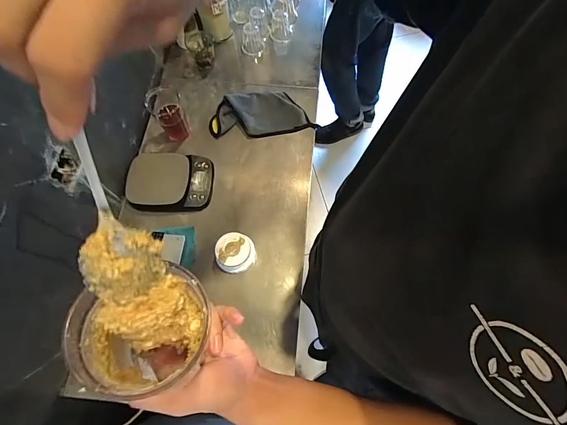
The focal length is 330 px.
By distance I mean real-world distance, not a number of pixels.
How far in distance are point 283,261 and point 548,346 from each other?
62.5 centimetres

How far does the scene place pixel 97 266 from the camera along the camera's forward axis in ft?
0.648

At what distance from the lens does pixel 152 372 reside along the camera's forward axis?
1.049 feet

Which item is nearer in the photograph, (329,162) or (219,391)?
(219,391)

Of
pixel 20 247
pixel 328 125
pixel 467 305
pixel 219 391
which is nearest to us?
pixel 467 305

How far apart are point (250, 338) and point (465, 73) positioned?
630 mm

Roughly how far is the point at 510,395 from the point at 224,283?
623 mm

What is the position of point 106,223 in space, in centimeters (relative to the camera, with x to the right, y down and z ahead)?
(-9.9, 0.6, 19.3)

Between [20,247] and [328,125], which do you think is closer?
[20,247]

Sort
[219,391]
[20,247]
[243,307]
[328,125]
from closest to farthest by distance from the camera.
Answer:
[219,391], [20,247], [243,307], [328,125]

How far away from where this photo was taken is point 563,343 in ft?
0.496

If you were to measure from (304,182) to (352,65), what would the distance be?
2.732ft

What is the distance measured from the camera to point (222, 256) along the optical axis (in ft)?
2.376

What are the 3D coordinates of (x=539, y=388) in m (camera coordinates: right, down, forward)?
(0.131, 0.090, 0.164)

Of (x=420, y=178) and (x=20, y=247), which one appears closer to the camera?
(x=420, y=178)

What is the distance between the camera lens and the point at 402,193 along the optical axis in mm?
270

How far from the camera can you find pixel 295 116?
886mm

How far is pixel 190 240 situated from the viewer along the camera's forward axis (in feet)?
2.574

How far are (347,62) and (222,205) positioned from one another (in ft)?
3.114

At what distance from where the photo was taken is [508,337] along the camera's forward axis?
17.6 centimetres

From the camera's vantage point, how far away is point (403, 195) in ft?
0.882

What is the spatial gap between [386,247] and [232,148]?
0.669 m

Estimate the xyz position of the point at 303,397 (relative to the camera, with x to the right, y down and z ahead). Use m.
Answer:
(0.021, 0.188, 0.337)
